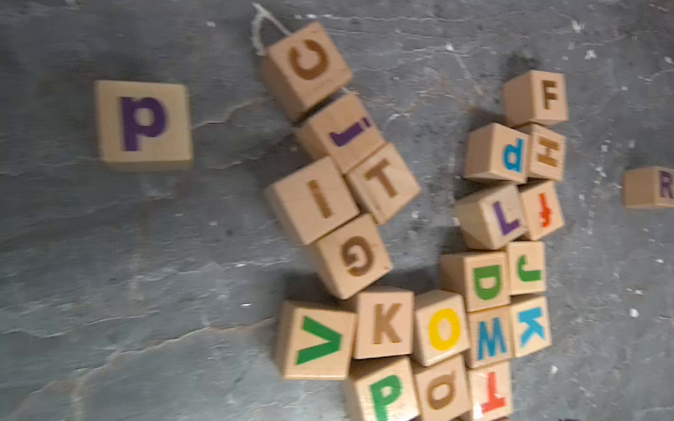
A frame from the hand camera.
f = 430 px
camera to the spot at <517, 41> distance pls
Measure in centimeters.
I'd say 28.6 centimeters.

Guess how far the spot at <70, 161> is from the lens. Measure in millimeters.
Depth: 208 millimeters.

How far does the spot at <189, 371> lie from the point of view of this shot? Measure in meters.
Roughly 0.216 meters.

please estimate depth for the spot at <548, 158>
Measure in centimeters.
25.1 centimeters or so.

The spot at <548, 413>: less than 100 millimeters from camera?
no

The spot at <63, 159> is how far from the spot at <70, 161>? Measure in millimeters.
2 millimeters or so.

